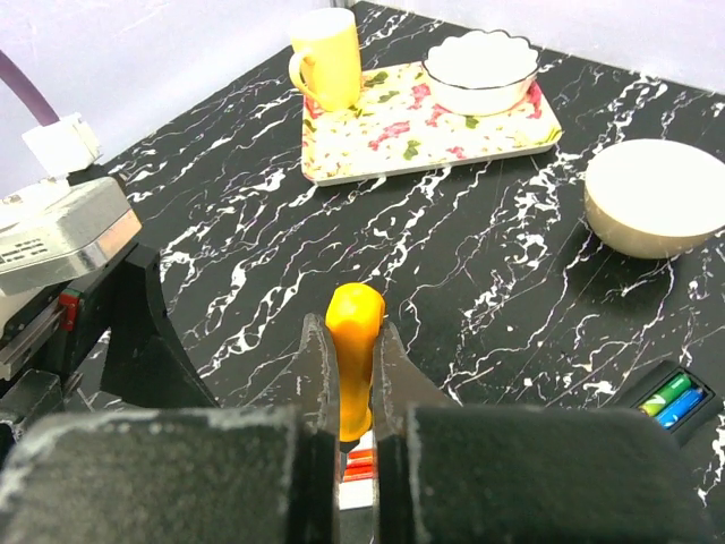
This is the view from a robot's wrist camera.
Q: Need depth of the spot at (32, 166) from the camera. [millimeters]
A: roughly 572 mm
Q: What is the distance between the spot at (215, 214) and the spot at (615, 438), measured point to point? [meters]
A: roughly 0.521 m
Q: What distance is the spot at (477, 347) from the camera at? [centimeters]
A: roughly 37.1 cm
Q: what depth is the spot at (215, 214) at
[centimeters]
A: roughly 51.3 cm
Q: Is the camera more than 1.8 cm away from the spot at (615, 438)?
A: yes
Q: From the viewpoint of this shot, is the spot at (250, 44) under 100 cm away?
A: yes
